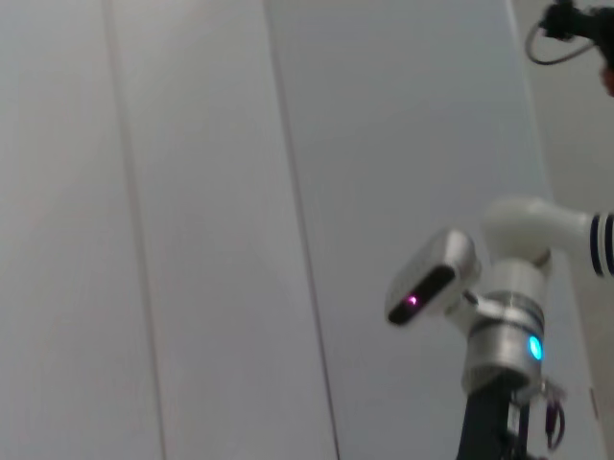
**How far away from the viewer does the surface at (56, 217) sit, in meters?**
0.490

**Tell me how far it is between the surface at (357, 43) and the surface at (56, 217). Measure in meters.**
0.582

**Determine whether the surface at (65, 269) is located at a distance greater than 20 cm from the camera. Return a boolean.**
true

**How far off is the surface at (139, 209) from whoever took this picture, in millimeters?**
579

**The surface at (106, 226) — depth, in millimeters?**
535

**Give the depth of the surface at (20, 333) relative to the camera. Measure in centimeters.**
44.2

